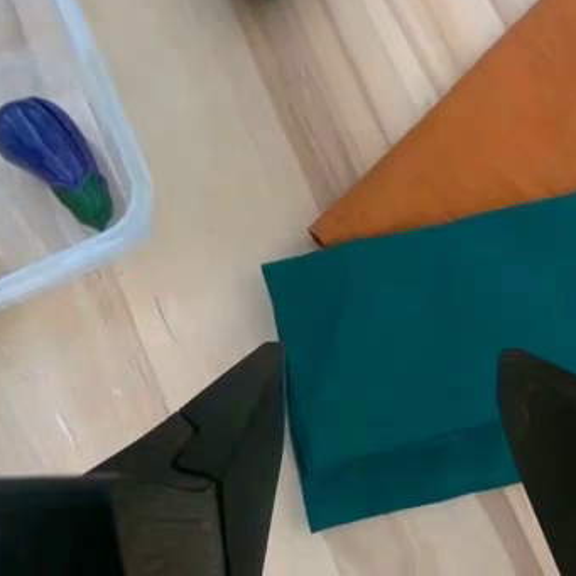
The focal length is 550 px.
1. To reach the purple eggplant at x=54, y=151, which vertical direction in the picture must the dark green cloth at x=458, y=323 travel?
up
2. In the camera view, which way is the dark green cloth at x=458, y=323 from the purple eggplant at x=54, y=151: left or right?
right
3. Compared with 1 centimetre, is the purple eggplant at x=54, y=151 wider? Yes or no?
yes
